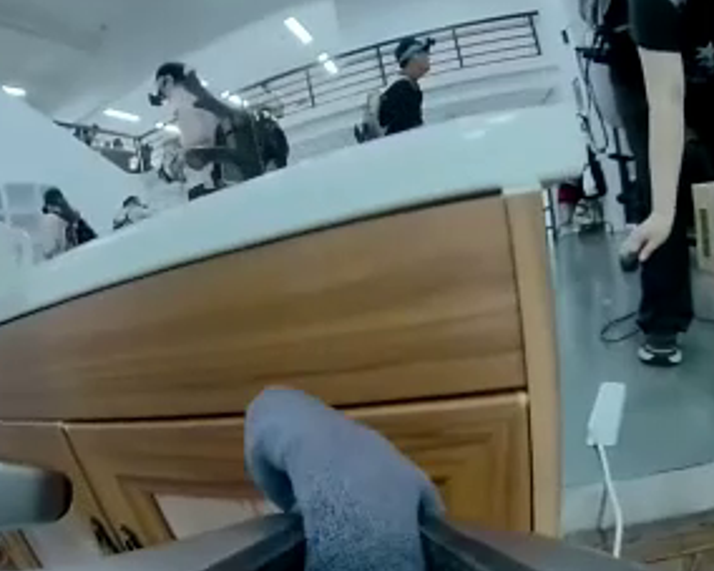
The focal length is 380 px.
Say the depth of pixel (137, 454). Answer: 19.0 cm
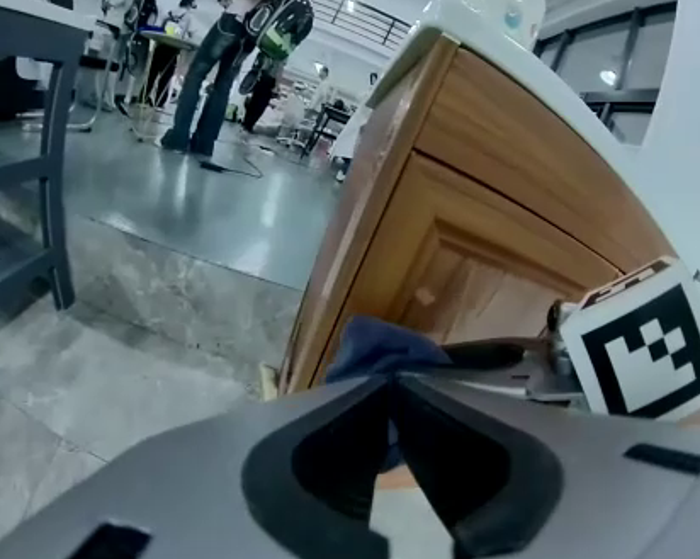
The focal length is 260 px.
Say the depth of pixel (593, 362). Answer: 7.5 cm
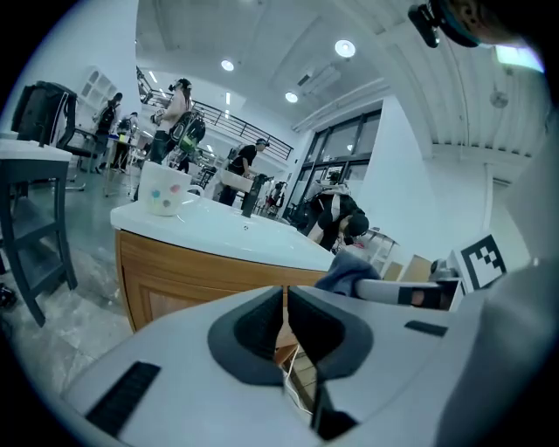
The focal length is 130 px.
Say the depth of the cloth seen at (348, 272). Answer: 15.4 cm
